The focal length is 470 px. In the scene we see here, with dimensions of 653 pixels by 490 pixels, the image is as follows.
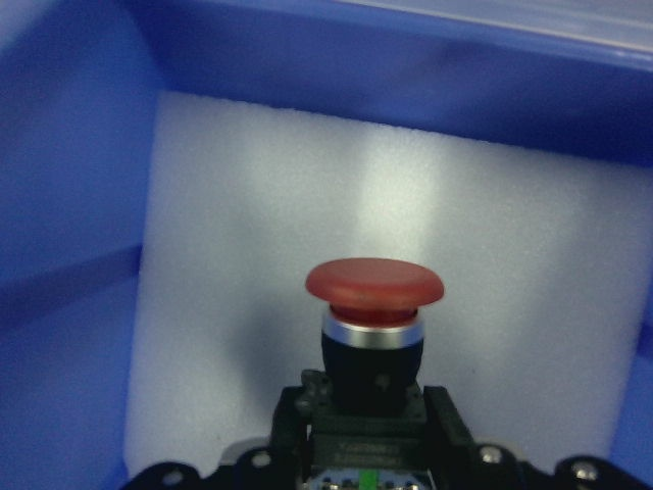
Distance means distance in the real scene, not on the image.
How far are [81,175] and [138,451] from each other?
0.108 m

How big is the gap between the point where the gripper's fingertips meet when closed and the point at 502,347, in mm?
54

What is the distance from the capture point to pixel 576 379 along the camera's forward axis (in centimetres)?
16.7

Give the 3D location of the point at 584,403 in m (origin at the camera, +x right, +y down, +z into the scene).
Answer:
(0.091, 0.056, 0.168)

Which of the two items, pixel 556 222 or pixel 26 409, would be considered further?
pixel 556 222

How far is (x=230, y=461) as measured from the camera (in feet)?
0.367

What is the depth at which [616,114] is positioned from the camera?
0.139 meters

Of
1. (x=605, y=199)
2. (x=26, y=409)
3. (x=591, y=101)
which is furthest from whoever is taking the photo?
(x=605, y=199)

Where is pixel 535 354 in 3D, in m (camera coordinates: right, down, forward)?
(0.073, 0.039, 0.167)

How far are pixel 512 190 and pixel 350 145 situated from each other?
5.7 cm

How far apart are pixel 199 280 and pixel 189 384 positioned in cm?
3.8

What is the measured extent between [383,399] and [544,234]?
0.080 m

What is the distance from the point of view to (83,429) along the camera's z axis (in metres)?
0.142

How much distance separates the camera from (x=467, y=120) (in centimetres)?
15.2

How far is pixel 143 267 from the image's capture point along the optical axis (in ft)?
0.543

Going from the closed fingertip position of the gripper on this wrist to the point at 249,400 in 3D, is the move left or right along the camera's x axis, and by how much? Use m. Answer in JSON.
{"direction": "left", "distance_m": 0.040}

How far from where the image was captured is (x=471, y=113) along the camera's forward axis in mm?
149

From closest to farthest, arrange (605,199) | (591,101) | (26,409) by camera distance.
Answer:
1. (26,409)
2. (591,101)
3. (605,199)

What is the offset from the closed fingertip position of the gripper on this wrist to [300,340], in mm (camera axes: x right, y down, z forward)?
(-22, -24, 9)

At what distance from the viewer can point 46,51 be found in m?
0.100

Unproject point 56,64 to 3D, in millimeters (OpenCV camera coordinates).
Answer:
(-60, -40, 104)

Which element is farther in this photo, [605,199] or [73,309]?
[605,199]

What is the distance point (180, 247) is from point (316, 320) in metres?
0.054

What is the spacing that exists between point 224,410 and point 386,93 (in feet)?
0.403

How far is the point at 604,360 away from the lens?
0.166m

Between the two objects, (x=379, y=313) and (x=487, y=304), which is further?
(x=487, y=304)
